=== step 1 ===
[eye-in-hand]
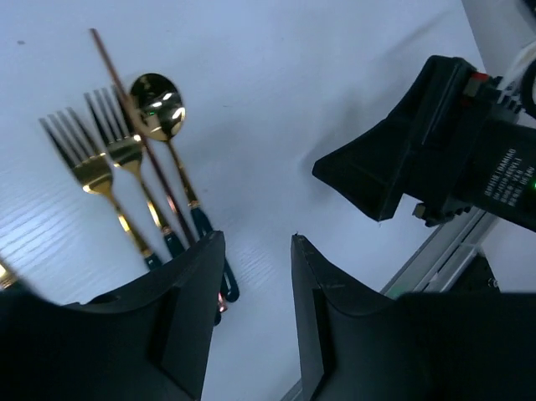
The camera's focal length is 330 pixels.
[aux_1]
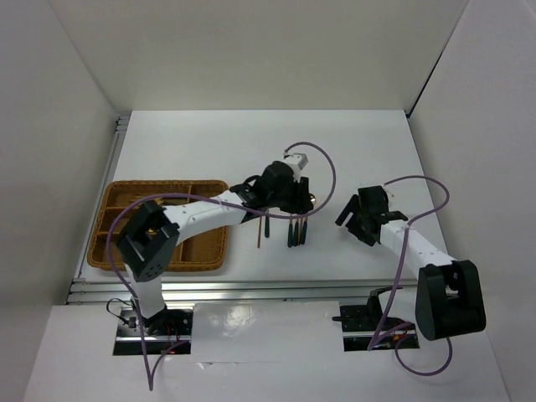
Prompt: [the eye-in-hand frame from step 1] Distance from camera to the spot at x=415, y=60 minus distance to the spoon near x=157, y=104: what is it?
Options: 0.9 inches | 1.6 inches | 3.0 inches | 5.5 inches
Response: 5.5 inches

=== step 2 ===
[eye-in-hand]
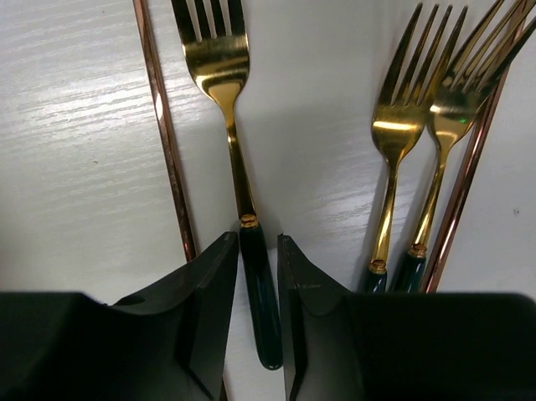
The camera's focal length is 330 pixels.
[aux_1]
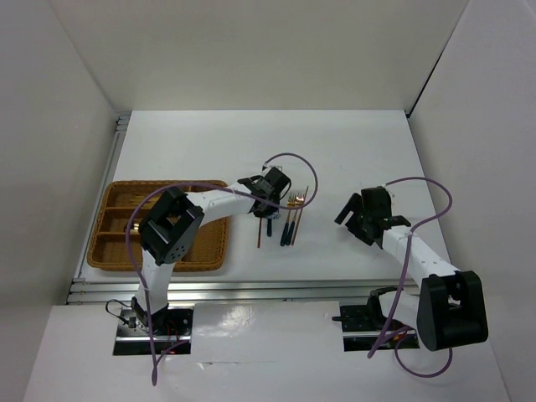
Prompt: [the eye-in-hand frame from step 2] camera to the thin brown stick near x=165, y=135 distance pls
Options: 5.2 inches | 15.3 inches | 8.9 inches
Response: 5.2 inches

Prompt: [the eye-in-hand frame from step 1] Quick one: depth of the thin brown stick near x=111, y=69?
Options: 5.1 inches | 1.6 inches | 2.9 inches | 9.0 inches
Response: 9.0 inches

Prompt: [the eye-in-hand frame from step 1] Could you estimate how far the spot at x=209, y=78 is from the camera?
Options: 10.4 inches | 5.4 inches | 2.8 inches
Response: 10.4 inches

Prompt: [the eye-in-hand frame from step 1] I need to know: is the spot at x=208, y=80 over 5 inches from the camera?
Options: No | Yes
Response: Yes

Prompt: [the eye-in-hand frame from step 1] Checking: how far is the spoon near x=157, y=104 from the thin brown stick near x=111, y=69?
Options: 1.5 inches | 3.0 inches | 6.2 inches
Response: 1.5 inches

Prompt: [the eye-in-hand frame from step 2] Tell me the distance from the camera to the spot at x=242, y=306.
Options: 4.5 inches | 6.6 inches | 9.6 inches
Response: 6.6 inches

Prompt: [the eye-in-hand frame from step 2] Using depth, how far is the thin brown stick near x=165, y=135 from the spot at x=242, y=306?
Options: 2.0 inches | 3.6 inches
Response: 3.6 inches

